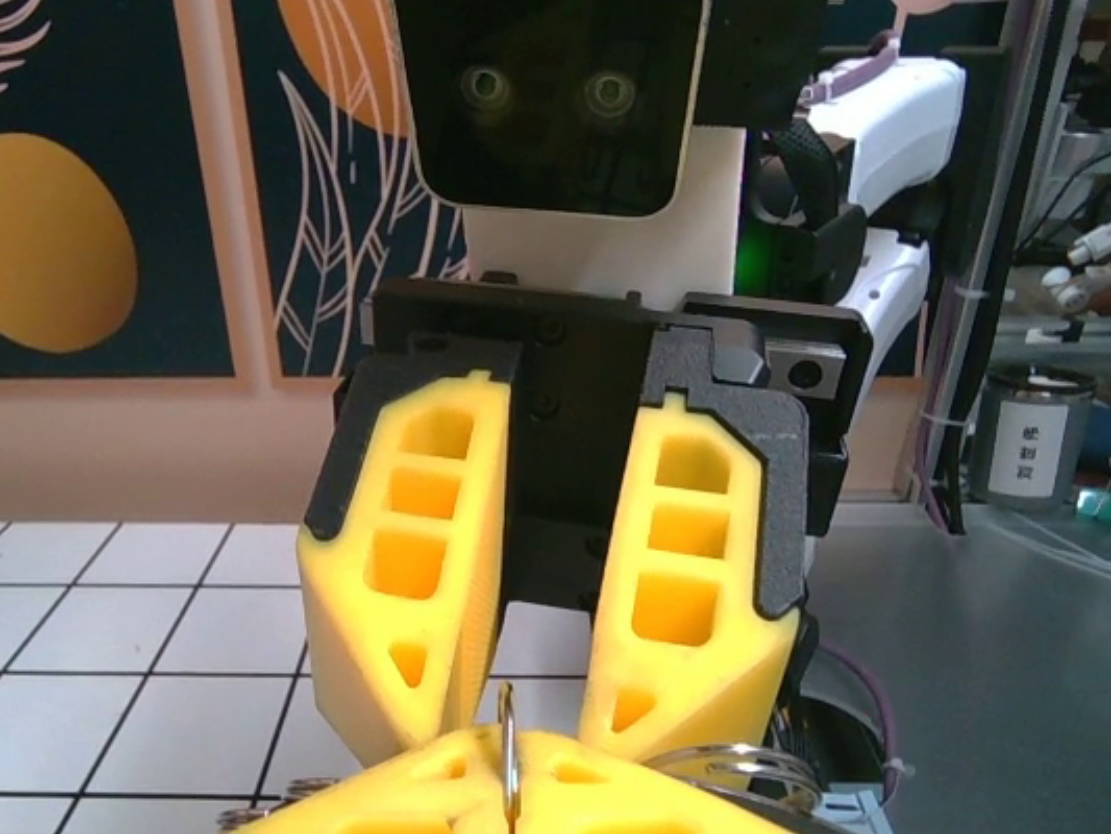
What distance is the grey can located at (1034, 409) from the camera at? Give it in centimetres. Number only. 66.9
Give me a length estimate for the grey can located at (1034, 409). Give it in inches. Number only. 4.7
